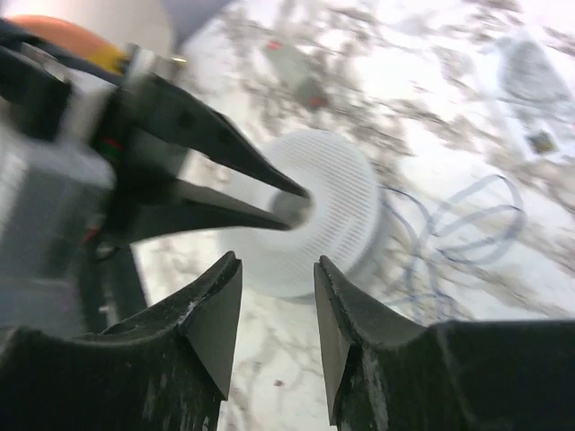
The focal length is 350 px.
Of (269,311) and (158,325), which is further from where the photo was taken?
(269,311)

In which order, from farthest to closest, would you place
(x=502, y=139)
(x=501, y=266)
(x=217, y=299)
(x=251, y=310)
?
(x=251, y=310) > (x=502, y=139) > (x=501, y=266) > (x=217, y=299)

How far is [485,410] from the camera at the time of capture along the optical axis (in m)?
0.028

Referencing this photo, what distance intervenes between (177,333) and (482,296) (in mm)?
352

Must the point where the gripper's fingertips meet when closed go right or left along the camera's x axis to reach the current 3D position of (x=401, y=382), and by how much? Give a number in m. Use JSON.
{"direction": "right", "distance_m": 0.019}

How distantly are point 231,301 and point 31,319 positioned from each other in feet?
2.226

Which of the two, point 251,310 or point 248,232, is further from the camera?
point 251,310

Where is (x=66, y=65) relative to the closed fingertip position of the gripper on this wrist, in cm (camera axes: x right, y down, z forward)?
(-9.6, -8.9, 0.9)

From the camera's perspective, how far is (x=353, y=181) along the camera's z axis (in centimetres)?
37.3

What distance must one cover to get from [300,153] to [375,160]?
0.333 ft

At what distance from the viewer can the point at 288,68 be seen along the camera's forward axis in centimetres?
48.8

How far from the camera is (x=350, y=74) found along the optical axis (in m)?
0.509

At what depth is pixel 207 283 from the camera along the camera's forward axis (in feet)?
0.353

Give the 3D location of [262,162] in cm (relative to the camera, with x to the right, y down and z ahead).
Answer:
(-1.5, -3.1, 19.6)

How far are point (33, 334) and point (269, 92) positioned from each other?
1.882 ft

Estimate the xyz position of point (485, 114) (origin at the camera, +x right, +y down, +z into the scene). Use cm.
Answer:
(22.7, -12.1, 40.6)

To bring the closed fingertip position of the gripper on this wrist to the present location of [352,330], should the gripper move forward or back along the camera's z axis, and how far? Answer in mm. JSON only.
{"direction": "back", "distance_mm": 78}

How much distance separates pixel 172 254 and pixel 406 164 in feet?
1.183

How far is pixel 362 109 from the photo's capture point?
48.1 centimetres

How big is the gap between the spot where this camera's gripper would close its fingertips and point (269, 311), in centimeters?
30.4

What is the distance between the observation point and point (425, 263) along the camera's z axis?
37.9 cm

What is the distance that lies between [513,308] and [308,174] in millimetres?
245

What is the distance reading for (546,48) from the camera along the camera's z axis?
15.79 inches

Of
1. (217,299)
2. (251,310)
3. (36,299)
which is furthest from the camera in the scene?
(36,299)

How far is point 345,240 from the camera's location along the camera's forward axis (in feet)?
1.165

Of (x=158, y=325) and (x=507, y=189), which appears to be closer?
(x=158, y=325)

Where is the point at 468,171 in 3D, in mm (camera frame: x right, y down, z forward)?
(200, -53, 393)
